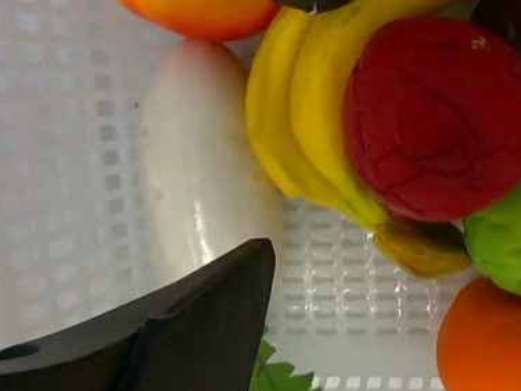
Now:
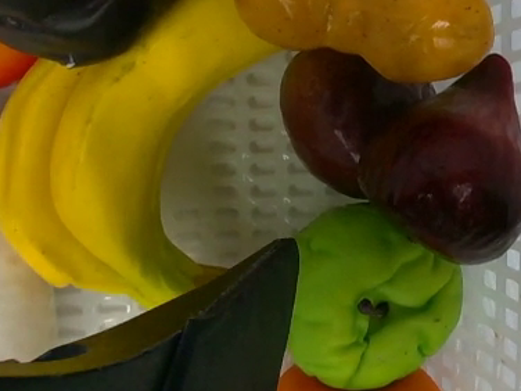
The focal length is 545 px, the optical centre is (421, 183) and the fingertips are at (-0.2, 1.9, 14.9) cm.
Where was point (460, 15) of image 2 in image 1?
out of view
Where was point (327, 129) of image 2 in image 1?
[518, 61]
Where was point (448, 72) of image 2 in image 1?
out of view
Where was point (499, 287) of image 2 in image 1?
out of view
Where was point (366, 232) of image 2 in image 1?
out of view
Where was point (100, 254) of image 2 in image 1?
[325, 171]
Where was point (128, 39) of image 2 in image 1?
out of view
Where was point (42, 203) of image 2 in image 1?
[284, 128]
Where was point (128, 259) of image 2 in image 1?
[346, 176]
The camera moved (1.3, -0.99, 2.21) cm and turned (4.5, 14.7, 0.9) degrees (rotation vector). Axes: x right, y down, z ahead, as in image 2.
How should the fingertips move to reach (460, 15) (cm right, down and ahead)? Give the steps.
Match in image 1: out of view, so can't triangulate
Estimated depth ≈ 13.1 cm
Right of the camera = (x − centre x) × depth ÷ focal length = (460 − 421) × 13.1 ÷ 545 = 0.9 cm
Down from the camera = (y − centre y) × depth ÷ focal length = (15 − 183) × 13.1 ÷ 545 = -4.0 cm
From the fingertips = (right, down, depth) − fingertips = (0.9, -4.0, 13.1) − (-0.2, 1.9, 14.9) = (1.1, -5.9, -1.8) cm
Between the fingers? no
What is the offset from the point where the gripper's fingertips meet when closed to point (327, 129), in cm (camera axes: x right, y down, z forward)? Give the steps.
Match in image 1: (518, 61)
Lens distortion: small
Without the rotation = (518, 61) rotated by (-4.5, -14.7, -0.9) degrees = (375, 106)
Parallax in x = 375 − 327 = 48 px
Pixels from centre = 375 − 421 = -46 px
Depth = (focal length × move right − pixels from centre × move ahead) ÷ parallax = (545 × 1.3 − (-46) × 2.21) ÷ 48 = (708.5 − (-101.66)) ÷ 48 = 810.16 ÷ 48 = 16.9 cm
Right of the camera = (x − centre x) × depth ÷ focal length = (327 − 421) × 16.9 ÷ 545 = -2.9 cm
Down from the camera = (y − centre y) × depth ÷ focal length = (129 − 183) × 16.9 ÷ 545 = -1.7 cm
From the fingertips = (right, down, depth) − fingertips = (-2.9, -1.7, 16.9) − (-0.2, 1.9, 14.9) = (-2.7, -3.6, 2.0) cm
Between the fingers? no
